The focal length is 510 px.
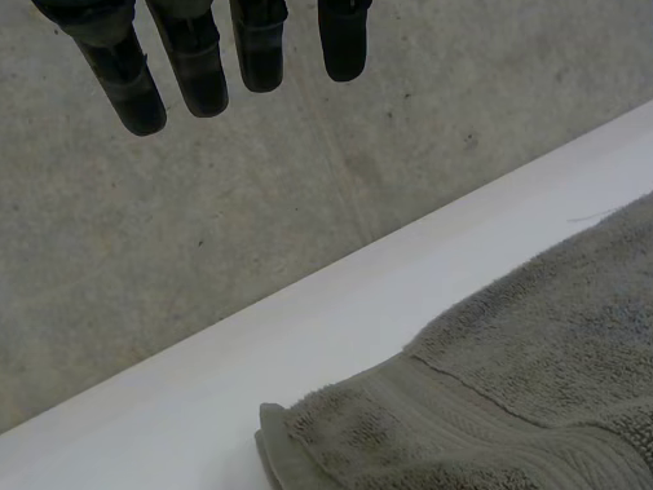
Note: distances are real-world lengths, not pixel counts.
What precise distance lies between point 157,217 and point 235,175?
0.355 feet

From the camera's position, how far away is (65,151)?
0.590m

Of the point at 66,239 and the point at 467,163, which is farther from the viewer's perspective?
the point at 467,163

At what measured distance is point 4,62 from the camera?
0.564 m

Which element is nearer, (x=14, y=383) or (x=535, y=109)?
(x=14, y=383)

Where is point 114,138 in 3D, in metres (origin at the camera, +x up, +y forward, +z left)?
(0.121, 0.604, 0.243)

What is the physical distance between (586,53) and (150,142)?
2.181 ft

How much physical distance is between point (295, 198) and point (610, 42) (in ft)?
1.890

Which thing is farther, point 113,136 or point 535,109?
point 535,109

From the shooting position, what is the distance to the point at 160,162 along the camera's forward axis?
621 millimetres

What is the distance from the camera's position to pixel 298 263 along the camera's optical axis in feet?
2.255

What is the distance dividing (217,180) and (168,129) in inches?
3.16

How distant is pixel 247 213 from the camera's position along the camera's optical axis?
659mm

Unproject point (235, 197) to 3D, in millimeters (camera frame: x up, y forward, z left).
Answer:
(60, 652, 113)

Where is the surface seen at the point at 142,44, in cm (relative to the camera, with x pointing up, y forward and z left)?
(22.7, 59.8, 20.7)

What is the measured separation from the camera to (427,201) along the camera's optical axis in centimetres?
73.4

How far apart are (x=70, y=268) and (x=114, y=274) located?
0.155 ft

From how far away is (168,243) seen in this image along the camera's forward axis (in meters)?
0.635

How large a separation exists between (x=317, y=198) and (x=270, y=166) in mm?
74

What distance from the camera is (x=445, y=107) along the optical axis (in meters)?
0.723

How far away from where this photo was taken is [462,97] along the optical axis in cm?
73.0
